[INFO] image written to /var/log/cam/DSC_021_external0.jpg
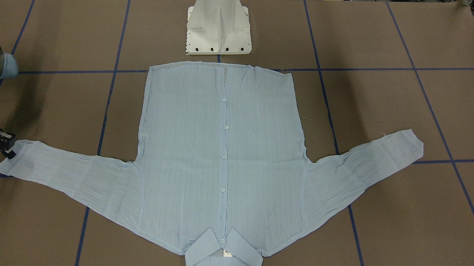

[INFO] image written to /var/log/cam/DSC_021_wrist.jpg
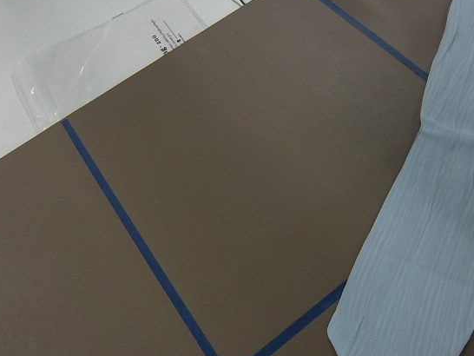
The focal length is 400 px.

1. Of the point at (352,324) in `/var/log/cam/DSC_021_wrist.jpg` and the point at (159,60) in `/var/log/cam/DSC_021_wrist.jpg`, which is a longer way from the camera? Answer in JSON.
{"answer": "point at (159,60) in `/var/log/cam/DSC_021_wrist.jpg`"}
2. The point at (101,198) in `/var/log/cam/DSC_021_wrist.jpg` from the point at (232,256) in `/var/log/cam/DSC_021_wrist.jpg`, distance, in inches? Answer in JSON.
{"answer_in": 7.0}
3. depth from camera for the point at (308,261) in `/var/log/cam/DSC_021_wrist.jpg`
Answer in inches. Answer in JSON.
{"answer_in": 16.6}
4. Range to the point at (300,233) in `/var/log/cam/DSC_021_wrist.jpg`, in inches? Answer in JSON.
{"answer_in": 17.2}
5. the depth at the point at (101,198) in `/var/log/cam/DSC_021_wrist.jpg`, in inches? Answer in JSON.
{"answer_in": 19.5}
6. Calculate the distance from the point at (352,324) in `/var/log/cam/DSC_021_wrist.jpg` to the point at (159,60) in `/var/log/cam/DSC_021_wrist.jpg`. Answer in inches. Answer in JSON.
{"answer_in": 16.9}
